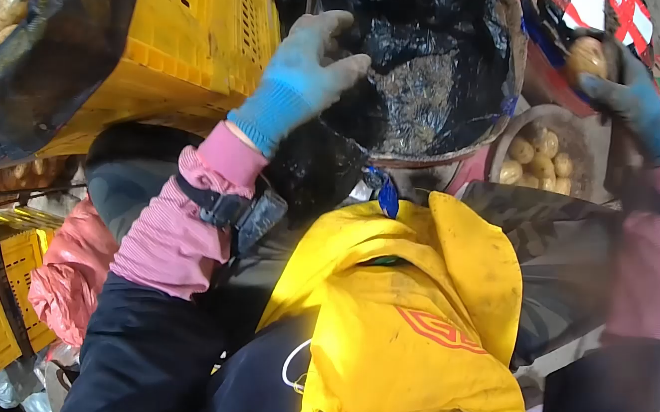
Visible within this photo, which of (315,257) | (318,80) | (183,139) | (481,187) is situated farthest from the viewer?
(481,187)

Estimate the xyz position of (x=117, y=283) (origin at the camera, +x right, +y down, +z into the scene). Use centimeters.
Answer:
(-20.0, 7.4, 23.2)

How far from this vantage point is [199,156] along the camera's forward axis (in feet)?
0.819

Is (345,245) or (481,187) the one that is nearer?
(345,245)

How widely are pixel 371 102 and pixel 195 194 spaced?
465mm

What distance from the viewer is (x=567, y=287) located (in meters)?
0.299

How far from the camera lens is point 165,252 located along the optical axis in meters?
0.245

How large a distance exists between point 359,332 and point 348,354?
2.3 cm

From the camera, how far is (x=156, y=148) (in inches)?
11.88

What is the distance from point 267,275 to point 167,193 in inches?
6.41

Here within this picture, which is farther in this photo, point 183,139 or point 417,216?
point 417,216

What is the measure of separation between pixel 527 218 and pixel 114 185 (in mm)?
567

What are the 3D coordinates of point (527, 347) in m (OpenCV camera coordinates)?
(0.261, 0.188, 0.313)

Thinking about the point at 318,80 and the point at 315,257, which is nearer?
the point at 318,80

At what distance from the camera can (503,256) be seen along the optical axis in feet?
1.183

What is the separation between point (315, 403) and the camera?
161mm

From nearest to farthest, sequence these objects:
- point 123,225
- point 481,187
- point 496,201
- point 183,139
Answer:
point 123,225 < point 183,139 < point 496,201 < point 481,187

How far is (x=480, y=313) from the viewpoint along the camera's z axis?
33.6 centimetres

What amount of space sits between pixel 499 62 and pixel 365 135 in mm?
317

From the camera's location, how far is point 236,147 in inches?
9.67

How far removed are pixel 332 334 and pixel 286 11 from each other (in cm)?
54.3

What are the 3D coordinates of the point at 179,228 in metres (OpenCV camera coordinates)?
(-0.132, 0.020, 0.246)

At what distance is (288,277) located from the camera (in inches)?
14.44
